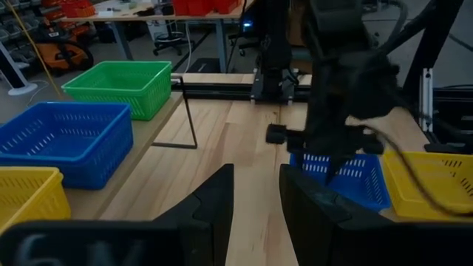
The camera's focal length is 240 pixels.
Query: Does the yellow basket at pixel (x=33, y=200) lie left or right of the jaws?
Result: left
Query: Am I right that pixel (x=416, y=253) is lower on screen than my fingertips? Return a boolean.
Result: True
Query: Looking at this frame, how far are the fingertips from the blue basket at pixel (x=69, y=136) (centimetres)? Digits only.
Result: 36.7
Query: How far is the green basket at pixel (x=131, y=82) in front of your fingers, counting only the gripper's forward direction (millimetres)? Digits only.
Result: 370
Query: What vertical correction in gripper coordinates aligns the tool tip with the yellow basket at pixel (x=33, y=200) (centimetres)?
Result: down 6.2
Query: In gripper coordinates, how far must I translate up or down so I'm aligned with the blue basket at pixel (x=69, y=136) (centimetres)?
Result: down 6.9
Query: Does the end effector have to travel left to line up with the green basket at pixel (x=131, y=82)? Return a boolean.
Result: True
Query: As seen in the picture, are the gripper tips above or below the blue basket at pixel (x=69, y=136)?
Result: Below
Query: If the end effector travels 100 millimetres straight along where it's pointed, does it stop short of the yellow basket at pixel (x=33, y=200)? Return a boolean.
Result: False
